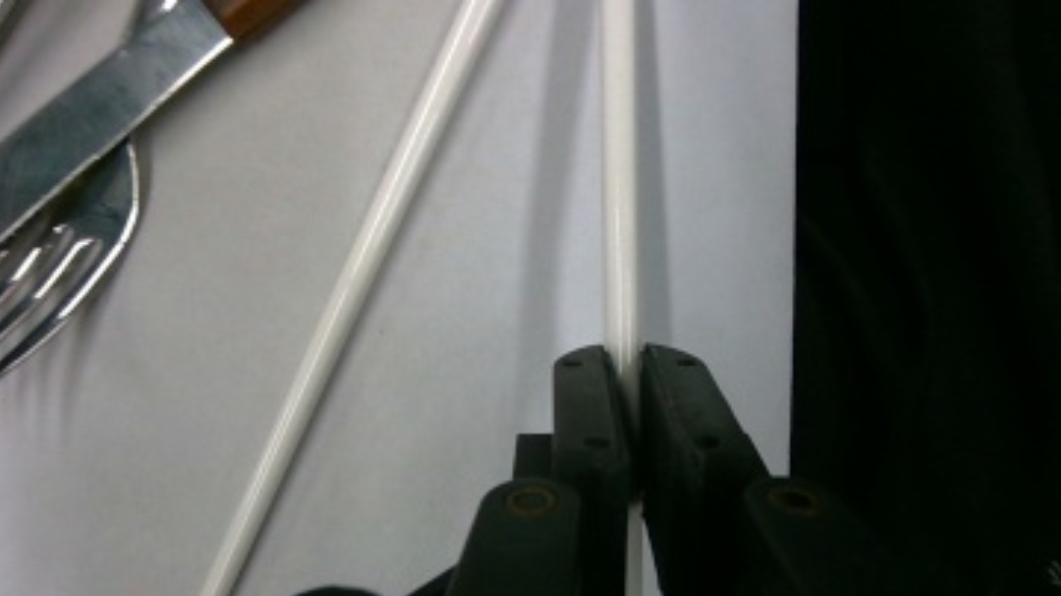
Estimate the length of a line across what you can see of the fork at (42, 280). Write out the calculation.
Real size ≈ 1.9 cm
Edges: (9, 241), (70, 313)
Size in the image = √((70 − 9)² + (313 − 241)²) = 94 px
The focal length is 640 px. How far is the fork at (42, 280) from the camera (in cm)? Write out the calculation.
Depth = focal length × real size / size in the image = 640 × 1.9 / 94 = 12.9 cm
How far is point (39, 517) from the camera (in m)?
0.140
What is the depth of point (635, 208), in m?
0.136
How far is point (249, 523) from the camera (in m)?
0.140
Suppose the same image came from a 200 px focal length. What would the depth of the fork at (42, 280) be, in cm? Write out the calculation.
Depth = focal length × real size / size in the image = 200 × 1.9 / 94 = 4.0 cm
